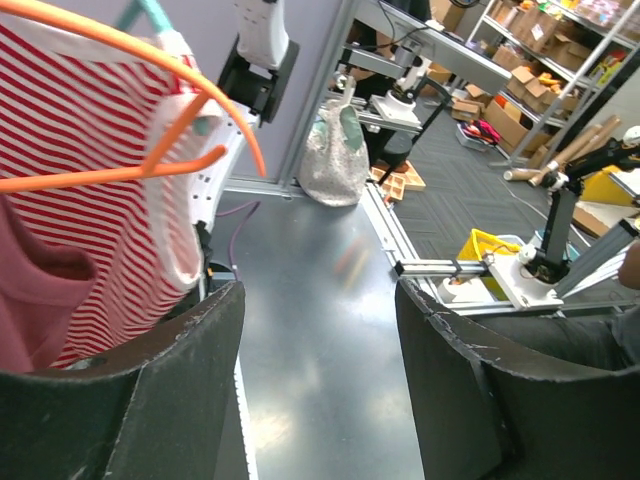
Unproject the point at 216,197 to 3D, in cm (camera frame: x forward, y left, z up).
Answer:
(57.9, 15.9, 6.8)

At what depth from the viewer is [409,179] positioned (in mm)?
2832

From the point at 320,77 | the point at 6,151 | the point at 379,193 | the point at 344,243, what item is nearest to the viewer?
the point at 6,151

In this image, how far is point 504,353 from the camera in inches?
3.12

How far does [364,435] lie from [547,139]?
412.3 cm

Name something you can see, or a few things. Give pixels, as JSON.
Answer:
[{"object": "yellow bin", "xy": [488, 250]}]

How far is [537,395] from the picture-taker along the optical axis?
5.3 centimetres

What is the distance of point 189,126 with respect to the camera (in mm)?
217

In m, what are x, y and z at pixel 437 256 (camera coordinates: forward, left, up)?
(2.366, -0.691, -0.081)

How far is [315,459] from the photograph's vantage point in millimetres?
535

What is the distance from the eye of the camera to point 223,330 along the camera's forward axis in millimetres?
121

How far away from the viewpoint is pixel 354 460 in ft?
1.81

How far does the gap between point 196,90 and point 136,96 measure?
1.27 inches

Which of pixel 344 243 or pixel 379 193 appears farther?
pixel 379 193

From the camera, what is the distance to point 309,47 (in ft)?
2.38

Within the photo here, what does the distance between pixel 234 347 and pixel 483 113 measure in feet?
14.74

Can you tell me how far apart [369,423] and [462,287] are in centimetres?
43.3
